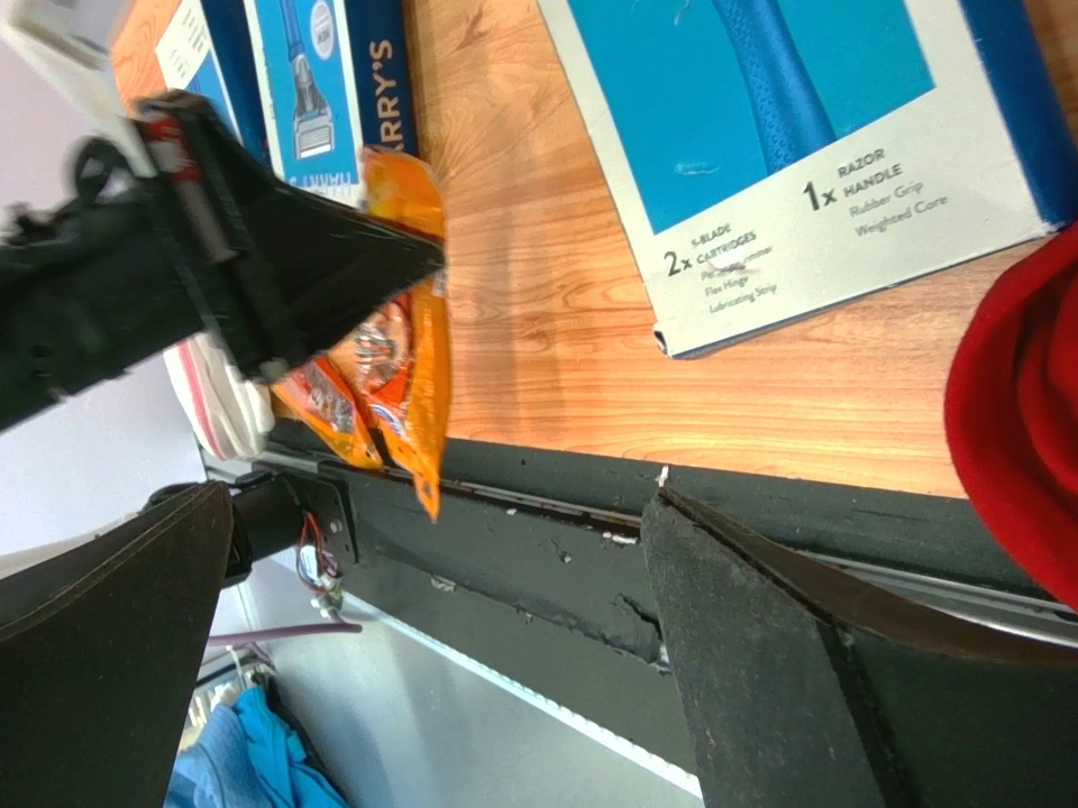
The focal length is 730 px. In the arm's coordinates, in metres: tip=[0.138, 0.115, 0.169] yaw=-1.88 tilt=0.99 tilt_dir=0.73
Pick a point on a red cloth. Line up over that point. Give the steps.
Red cloth: at (1057, 374)
Spot straight below the gripper: (829, 322)
Gap right in the image ≈ 0.065 m
Gap up in the image ≈ 0.010 m (measured in the arm's xy plane; from this camera angle, the point appears below the landing spot)
Image right, in the arm's axes = (cos(yaw), sin(yaw)) = (cos(-1.88), sin(-1.88)) = (-0.304, -0.953)
Image up, in the arm's axes = (-sin(yaw), cos(yaw)) = (0.953, -0.304)
Move = gap right · image right + gap up · image up = 0.065 · (-0.304, -0.953) + 0.010 · (0.953, -0.304) = (-0.010, -0.065) m
Target = tip + move = (0.138, 0.115) + (-0.010, -0.065) = (0.128, 0.050) m
Length of the move = √((-0.010)² + (-0.065)²) = 0.066 m
Lined up to begin with (within 0.02 m)? 0.066 ≥ 0.02, so no
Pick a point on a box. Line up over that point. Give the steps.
Box: at (837, 153)
Spot straight below the gripper: (829, 322)
Gap right in the image ≈ 0.007 m
Gap up in the image ≈ 0.057 m
Image right, in the arm's axes = (cos(yaw), sin(yaw)) = (cos(-1.88), sin(-1.88)) = (-0.304, -0.953)
Image up, in the arm's axes = (-sin(yaw), cos(yaw)) = (0.953, -0.304)
Move = gap right · image right + gap up · image up = 0.007 · (-0.304, -0.953) + 0.057 · (0.953, -0.304) = (0.052, -0.024) m
Target = tip + move = (0.138, 0.115) + (0.052, -0.024) = (0.190, 0.091) m
Length of the move = √(0.052² + (-0.024)²) = 0.057 m
Lined up to begin with (within 0.02 m)? 0.057 ≥ 0.02, so no
